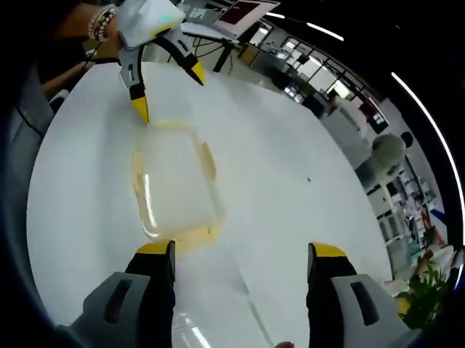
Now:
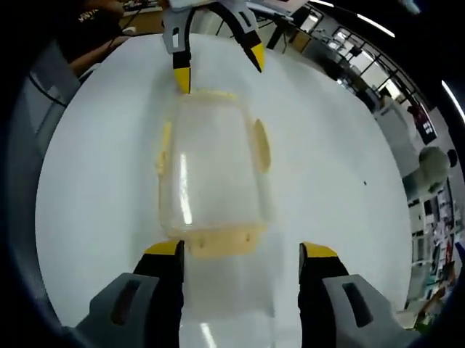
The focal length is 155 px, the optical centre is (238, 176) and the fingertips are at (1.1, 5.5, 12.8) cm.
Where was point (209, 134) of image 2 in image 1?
[167, 157]
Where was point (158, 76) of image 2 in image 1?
[119, 105]
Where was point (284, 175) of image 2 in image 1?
[230, 182]
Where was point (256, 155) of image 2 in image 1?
[206, 168]
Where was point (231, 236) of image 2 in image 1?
[196, 231]
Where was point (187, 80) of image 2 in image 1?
[145, 109]
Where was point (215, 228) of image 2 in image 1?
[180, 227]
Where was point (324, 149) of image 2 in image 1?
[265, 157]
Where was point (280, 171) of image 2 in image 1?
[226, 179]
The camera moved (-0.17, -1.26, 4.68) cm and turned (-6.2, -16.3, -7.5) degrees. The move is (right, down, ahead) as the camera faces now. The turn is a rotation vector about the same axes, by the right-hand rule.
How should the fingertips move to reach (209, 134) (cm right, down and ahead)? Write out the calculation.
Match in image 1: (167, 157)
Lens distortion: small
With the camera's turn undone = (167, 157) rotated by (6.2, 16.3, 7.5) degrees = (218, 136)
Shift in x = 218 - 209 = 9 px, too small to triangulate
Estimated depth ~ 17.1 cm
Right of the camera ~ -3.3 cm
Down from the camera ~ -4.8 cm
From the fingertips = (right, down, depth) - fingertips = (-3.3, -4.8, 17.1) - (1.1, 5.5, 12.8) = (-4.4, -10.3, 4.3) cm
Would closing now pinch that exact spot? no
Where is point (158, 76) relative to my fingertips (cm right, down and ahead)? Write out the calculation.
Match in image 1: (119, 105)
Lens distortion: too large to triangulate
Estimated depth ~ 18.6 cm
Right of the camera ~ -12.9 cm
Down from the camera ~ -16.2 cm
From the fingertips = (right, down, depth) - fingertips = (-12.9, -16.2, 18.6) - (1.1, 5.5, 12.8) = (-14.0, -21.7, 5.8) cm
Would closing now pinch that exact spot? no
